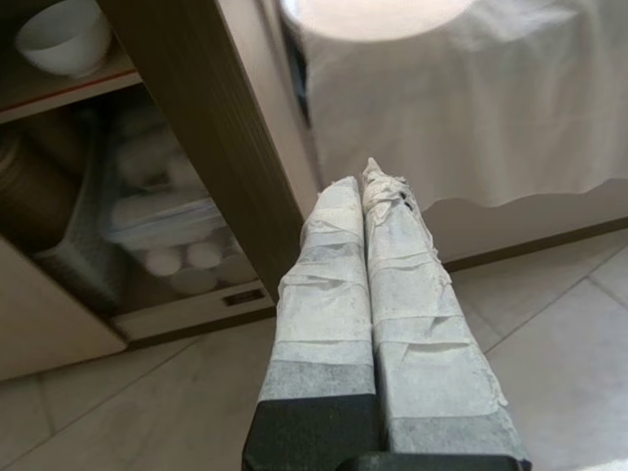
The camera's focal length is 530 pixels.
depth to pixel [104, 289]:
94.5 cm
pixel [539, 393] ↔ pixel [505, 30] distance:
53.5 cm
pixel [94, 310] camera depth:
88.7 cm
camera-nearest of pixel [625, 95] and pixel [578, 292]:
Pixel [625, 95]
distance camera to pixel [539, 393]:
80.0 cm
